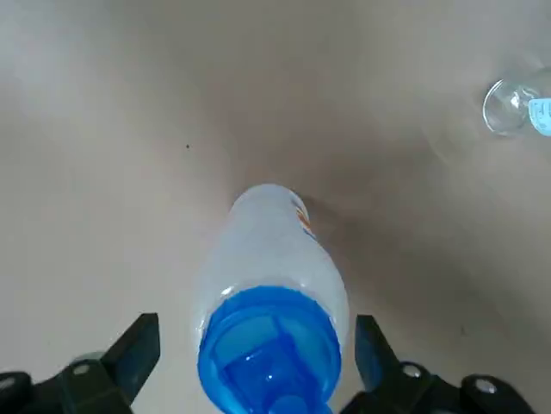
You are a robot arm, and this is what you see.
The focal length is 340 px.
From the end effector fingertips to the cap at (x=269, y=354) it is 0.04 metres.
